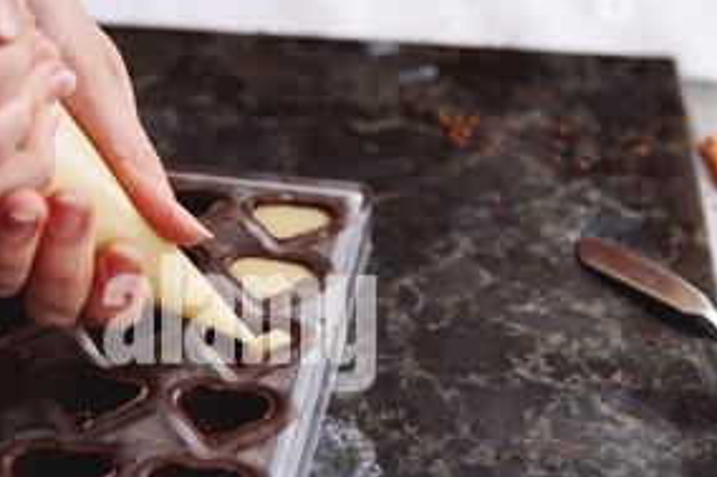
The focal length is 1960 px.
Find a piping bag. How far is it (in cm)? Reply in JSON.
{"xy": [137, 230], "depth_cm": 54.0}
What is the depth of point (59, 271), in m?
0.52
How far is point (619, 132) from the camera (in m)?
0.72
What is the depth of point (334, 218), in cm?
62.1
